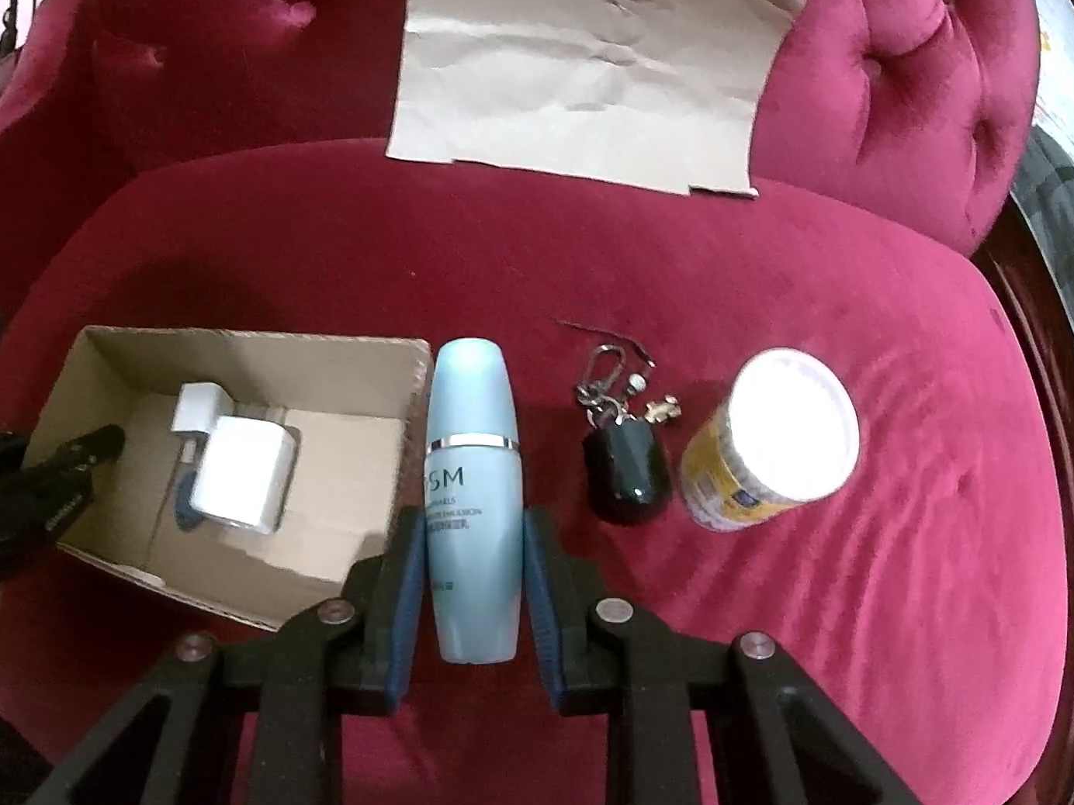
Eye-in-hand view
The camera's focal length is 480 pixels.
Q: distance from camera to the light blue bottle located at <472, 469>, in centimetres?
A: 11.6 cm
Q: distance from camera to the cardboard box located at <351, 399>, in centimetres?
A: 23.3 cm
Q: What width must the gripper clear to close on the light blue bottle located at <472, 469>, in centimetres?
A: 2.4 cm
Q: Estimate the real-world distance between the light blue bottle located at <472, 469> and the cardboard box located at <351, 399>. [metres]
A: 0.133 m
